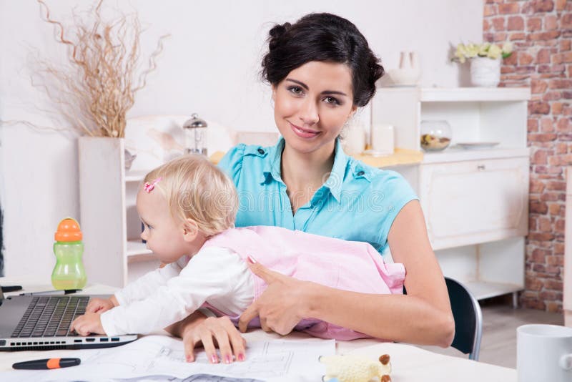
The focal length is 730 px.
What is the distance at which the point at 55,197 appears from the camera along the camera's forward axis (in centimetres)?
343

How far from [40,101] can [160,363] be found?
238 centimetres

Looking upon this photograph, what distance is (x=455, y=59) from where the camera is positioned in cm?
507

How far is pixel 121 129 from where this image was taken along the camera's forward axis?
11.1 feet

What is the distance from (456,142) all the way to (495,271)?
976 millimetres

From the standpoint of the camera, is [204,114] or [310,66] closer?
[310,66]

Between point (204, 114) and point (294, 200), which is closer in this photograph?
point (294, 200)

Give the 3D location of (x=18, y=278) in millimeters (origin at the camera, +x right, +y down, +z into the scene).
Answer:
(-771, 253, 2104)

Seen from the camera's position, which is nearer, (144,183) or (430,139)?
(144,183)

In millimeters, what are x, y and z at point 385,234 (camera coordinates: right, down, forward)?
(239, 105, 1743)

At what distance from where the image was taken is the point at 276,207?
1.87 m

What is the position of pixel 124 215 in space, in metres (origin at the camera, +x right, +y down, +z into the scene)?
(-0.73, 0.11, 3.29)

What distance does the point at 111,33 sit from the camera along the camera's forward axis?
138 inches

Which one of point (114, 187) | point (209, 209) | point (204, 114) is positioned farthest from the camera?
point (204, 114)

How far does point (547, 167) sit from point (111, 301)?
4011 millimetres

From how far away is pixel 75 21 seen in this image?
3389 millimetres

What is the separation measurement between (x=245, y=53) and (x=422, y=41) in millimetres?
1424

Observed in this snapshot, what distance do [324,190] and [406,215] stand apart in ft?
0.69

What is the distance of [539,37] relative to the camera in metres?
4.98

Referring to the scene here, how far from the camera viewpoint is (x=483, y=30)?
5.30 m

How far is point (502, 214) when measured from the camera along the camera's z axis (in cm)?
494

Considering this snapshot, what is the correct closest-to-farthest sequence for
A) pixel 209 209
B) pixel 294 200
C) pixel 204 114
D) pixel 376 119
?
pixel 209 209
pixel 294 200
pixel 204 114
pixel 376 119

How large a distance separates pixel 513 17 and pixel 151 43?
2.75m
